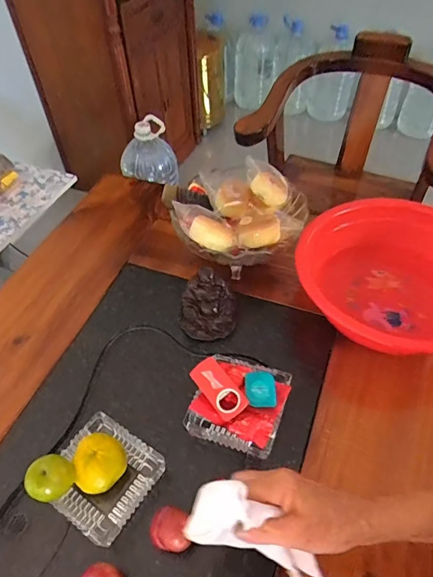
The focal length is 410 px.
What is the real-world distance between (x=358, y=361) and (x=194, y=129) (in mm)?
1894

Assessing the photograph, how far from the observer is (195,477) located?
0.534 m

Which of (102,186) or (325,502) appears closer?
(325,502)

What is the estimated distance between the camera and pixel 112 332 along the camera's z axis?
66.6cm

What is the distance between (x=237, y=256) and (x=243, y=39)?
1.970 meters

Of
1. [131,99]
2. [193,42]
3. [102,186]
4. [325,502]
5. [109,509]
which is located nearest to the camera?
[325,502]

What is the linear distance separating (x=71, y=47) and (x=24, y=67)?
26.1 centimetres

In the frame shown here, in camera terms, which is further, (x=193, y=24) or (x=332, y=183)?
(x=193, y=24)

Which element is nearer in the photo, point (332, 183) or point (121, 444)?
point (121, 444)

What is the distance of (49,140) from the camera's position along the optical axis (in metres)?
1.832

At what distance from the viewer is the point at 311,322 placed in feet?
2.176

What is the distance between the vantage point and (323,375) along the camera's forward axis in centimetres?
62.4

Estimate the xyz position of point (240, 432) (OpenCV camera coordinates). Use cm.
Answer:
(3.1, 18.2, 51.8)

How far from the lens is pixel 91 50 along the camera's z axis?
149.0 centimetres

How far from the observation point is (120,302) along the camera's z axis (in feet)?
2.280

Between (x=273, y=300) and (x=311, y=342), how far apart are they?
10.7 cm

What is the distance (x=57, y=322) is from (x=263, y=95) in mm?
2223

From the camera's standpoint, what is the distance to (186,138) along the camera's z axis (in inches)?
86.75

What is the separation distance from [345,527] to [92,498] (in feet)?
1.082

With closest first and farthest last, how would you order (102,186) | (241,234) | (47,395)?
(47,395)
(241,234)
(102,186)

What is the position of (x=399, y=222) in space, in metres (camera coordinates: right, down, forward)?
(0.315, -0.113, 0.727)

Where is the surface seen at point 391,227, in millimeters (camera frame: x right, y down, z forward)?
(304, -106, 734)

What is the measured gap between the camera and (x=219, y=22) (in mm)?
2249
